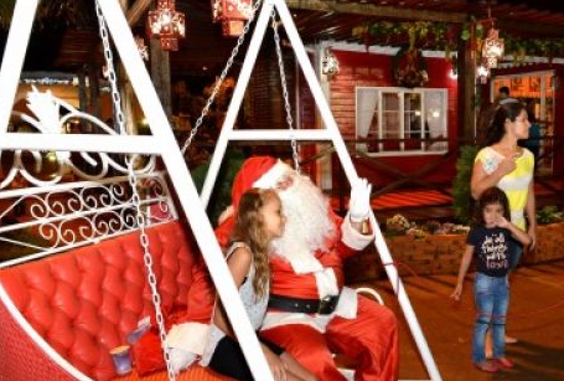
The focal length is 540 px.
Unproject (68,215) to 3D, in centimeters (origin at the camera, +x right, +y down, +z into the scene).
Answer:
(-132, 15, 344)

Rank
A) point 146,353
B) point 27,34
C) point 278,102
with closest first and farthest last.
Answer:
1. point 27,34
2. point 146,353
3. point 278,102

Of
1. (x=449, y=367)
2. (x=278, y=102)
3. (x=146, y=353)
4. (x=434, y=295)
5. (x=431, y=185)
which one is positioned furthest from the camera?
(x=278, y=102)

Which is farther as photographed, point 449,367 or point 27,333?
point 449,367

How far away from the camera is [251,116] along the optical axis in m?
12.9

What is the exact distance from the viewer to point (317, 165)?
39.4ft

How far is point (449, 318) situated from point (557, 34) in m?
7.37

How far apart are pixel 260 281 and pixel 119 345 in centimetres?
106

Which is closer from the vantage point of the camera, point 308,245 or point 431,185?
point 308,245

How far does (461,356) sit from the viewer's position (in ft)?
15.1

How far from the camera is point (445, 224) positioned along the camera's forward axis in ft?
25.0

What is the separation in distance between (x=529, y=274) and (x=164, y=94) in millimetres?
5174

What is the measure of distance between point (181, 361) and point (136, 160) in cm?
233

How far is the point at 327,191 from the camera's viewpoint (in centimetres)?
1086

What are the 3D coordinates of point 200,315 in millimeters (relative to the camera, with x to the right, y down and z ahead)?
(-473, 727, 3184)

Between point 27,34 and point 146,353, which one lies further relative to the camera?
point 146,353

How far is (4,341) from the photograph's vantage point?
246cm

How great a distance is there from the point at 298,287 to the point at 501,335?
6.87ft

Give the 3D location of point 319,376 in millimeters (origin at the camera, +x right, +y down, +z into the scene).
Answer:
(200, 989, 2879)

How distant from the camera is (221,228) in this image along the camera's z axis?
11.7 ft

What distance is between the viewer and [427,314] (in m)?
5.63

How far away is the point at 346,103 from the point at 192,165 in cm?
533

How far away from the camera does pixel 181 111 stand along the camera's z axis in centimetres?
1536
